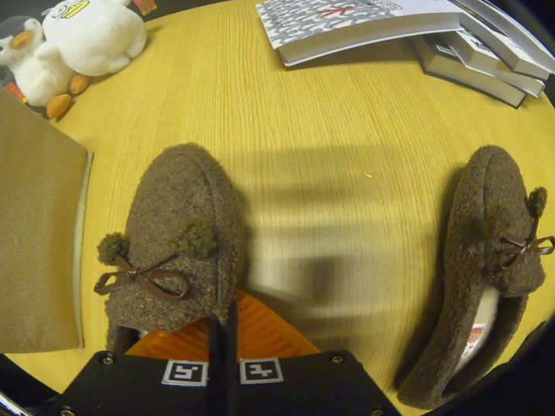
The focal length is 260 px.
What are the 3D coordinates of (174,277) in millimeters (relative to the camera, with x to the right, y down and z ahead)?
(-47, 39, 110)

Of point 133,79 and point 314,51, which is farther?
point 133,79

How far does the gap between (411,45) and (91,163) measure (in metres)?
0.457

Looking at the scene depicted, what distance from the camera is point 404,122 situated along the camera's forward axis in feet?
0.712

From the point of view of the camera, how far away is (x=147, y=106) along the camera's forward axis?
0.856ft

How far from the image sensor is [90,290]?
7.81 inches

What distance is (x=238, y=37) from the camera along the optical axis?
279 mm

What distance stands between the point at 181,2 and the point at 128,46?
0.214 metres

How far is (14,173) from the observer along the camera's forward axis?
126mm

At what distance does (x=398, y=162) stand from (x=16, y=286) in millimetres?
350

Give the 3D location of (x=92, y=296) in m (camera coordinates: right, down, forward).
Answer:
(-0.181, 0.110, 0.196)

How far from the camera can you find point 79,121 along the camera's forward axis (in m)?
0.272

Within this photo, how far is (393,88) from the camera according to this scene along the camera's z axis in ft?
0.745

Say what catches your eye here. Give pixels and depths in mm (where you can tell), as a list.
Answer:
- slipper [177,230]
- plush toy [68,47]: 198 mm
- worktop [341,136]: 220 mm

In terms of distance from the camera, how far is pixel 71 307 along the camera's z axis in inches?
6.88

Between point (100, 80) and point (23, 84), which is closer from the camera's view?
point (23, 84)

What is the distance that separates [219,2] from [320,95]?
37.3 centimetres

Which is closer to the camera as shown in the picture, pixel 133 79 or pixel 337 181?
pixel 337 181
